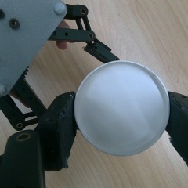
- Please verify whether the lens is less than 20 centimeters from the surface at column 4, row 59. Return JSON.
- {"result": true}
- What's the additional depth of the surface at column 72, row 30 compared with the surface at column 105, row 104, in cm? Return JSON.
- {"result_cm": 6}
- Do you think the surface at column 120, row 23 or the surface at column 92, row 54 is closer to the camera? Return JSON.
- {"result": "surface at column 92, row 54"}
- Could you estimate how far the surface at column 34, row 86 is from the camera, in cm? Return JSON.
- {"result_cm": 29}
